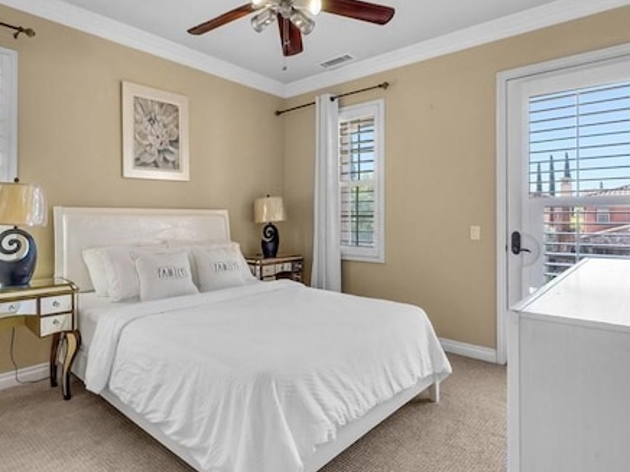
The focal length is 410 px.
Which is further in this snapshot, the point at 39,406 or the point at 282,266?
the point at 282,266

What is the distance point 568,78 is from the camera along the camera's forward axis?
328 cm

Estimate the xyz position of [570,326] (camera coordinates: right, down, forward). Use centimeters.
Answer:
(54, 19, 95)

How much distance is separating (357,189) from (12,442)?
11.8 feet

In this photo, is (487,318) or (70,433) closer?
(70,433)

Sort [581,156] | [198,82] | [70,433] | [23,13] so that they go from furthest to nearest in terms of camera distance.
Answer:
[198,82] → [581,156] → [23,13] → [70,433]

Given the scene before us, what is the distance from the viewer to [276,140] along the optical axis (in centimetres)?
496

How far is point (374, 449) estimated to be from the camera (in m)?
2.23

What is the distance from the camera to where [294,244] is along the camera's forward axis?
4950 mm

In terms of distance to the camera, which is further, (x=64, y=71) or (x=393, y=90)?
(x=393, y=90)

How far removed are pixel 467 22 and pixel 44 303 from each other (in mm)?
3862

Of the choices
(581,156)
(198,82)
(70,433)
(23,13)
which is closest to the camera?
(70,433)

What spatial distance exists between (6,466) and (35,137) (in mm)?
2186

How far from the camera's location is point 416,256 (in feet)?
13.3

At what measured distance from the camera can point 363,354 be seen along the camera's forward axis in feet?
6.75

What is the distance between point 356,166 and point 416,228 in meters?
0.96

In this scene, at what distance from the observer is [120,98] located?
334 centimetres

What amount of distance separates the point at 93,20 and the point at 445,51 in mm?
3040

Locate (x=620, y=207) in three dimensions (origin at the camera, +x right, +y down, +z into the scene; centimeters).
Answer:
(212, -21, 315)

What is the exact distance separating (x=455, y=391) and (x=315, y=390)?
1.69 metres

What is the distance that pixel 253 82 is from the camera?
457cm

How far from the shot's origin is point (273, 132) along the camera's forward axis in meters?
4.92

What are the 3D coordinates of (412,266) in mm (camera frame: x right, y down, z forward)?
(920, 292, 4093)
